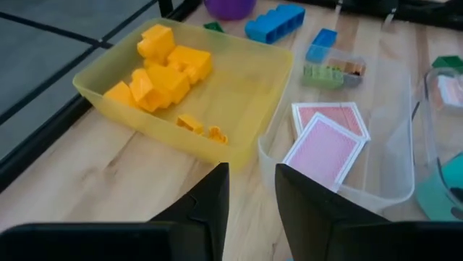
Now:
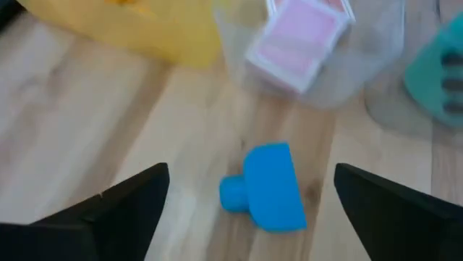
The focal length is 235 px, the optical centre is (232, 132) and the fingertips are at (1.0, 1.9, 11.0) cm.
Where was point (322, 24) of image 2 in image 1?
[343, 147]
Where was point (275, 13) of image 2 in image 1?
[303, 135]
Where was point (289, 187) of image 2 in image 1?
out of view
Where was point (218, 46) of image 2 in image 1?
[250, 156]
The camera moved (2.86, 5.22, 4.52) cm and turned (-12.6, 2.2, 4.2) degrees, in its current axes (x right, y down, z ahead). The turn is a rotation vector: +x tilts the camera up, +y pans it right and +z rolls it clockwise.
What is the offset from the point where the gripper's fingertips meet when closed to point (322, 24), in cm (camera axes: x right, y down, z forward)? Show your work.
Match in image 1: (343, 147)
Lens distortion: small
With the camera's turn undone = (343, 147) rotated by (12.6, -2.2, -4.2) degrees = (332, 87)
Disparity in y = 87 − 24 = 63 px
Pixels from centre = 87 − 132 = -45 px
Depth = (focal length × move down − pixels from centre × move ahead) / disparity = (235 × 5.22 − (-45) × 4.52) / 63 = (1226.7 − (-203.4)) / 63 = 1430.1 / 63 = 22.7 cm
Right of the camera ≈ 8.7 cm
Down from the camera ≈ -10.6 cm
From the fingertips = (right, down, depth) − fingertips = (8.7, -10.6, 22.7) − (1.0, 1.9, 11.0) = (7.7, -12.5, 11.7) cm
Is that point where the fingertips would close? no
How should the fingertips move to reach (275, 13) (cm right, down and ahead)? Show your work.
Match in image 1: (303, 135)
Lens distortion: small
With the camera's turn undone = (303, 135) rotated by (12.6, -2.2, -4.2) degrees = (293, 78)
Disparity in y = 78 − 13 = 65 px
Pixels from centre = 78 − 132 = -54 px
Depth = (focal length × move down − pixels from centre × move ahead) / disparity = (235 × 5.22 − (-54) × 4.52) / 65 = (1226.7 − (-244.08)) / 65 = 1470.78 / 65 = 22.6 cm
Right of the camera ≈ 4.2 cm
Down from the camera ≈ -11.6 cm
From the fingertips = (right, down, depth) − fingertips = (4.2, -11.6, 22.6) − (1.0, 1.9, 11.0) = (3.2, -13.5, 11.6) cm
Is that point where the fingertips would close? no
